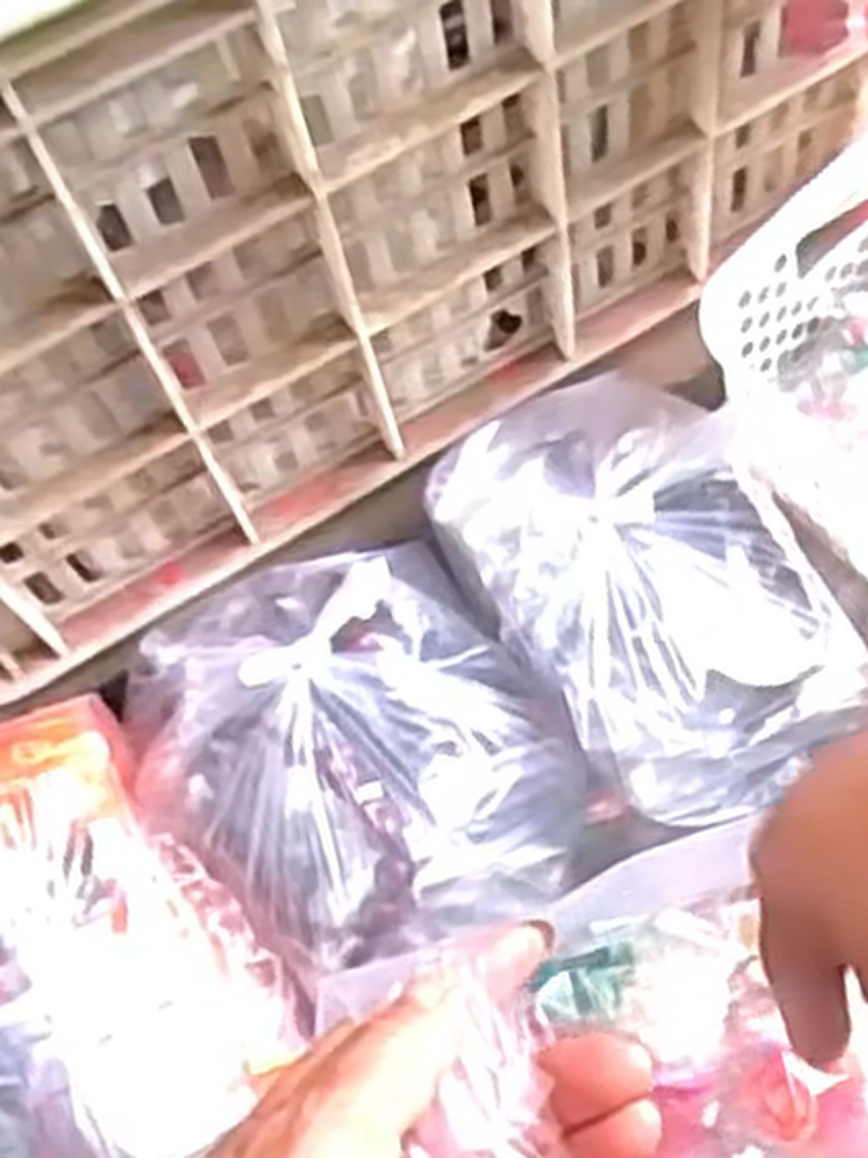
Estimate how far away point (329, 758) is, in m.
0.537
